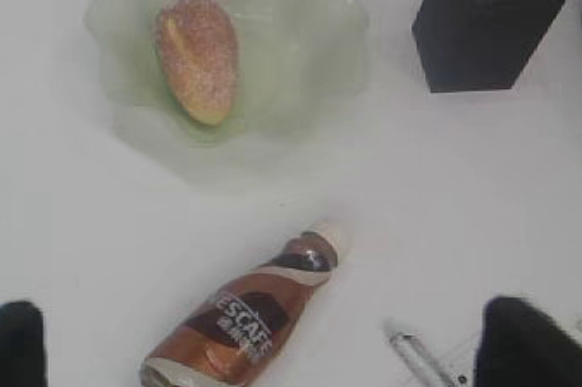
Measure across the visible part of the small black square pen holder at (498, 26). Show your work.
Physical size ≈ 11.4 cm
Edge pixels: (418, 14), (558, 10)
Apparent size = √((558 − 418)² + (14 − 10)²) = 140 px
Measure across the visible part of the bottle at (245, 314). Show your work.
Physical size ≈ 5.2 cm
Edge pixels: (219, 289), (279, 348)
Apparent size = √((279 − 219)² + (348 − 289)²) = 84 px
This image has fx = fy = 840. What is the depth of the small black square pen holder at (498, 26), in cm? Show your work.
Depth = focal length × physical size ÷ apparent size = 840 × 11.4 ÷ 140 = 68.4 cm
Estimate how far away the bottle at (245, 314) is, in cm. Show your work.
Depth = focal length × physical size ÷ apparent size = 840 × 5.2 ÷ 84 = 52.0 cm
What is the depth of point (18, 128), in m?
0.641
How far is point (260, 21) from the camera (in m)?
0.714
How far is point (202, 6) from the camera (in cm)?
64.3
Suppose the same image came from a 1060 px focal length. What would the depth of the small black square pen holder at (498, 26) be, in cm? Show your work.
Depth = focal length × physical size ÷ apparent size = 1060 × 11.4 ÷ 140 = 86.3 cm
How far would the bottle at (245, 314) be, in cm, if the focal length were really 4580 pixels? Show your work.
Depth = focal length × physical size ÷ apparent size = 4580 × 5.2 ÷ 84 = 283.5 cm
